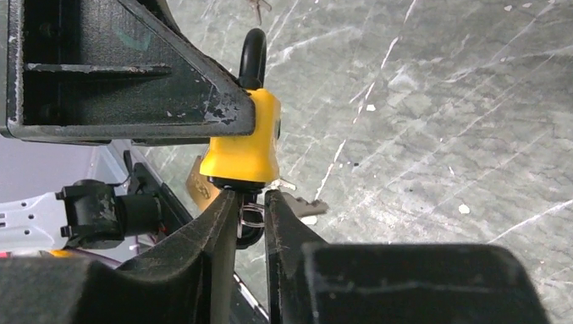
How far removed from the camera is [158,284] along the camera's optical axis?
0.145 feet

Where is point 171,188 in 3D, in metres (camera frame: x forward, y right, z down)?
(0.557, -0.177, 0.040)

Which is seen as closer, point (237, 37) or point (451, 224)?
point (451, 224)

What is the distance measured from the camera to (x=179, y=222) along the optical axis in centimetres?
52.6

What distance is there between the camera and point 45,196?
44.0 centimetres

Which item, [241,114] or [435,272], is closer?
[435,272]

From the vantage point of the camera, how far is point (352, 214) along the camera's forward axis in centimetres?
34.4

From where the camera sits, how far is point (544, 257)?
0.816ft

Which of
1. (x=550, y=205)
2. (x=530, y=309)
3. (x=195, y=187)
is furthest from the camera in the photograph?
(x=195, y=187)

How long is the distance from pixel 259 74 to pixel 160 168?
1.571 ft

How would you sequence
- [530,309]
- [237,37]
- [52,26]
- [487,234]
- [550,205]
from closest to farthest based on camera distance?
[530,309] → [52,26] → [550,205] → [487,234] → [237,37]

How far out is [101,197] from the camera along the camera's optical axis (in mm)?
479

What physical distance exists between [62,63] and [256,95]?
73 mm

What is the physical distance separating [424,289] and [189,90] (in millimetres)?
113

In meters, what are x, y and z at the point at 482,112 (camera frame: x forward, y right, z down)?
(0.271, 0.141, -0.036)

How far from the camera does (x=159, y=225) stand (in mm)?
553

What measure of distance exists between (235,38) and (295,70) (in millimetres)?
114

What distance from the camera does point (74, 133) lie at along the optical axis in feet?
0.40

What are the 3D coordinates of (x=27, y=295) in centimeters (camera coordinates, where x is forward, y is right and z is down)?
(3.1, -2.2, 1.2)

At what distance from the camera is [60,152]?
2.352 feet

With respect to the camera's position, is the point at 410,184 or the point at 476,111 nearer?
the point at 476,111

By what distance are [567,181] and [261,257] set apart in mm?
295

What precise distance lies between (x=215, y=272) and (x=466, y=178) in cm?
24.5
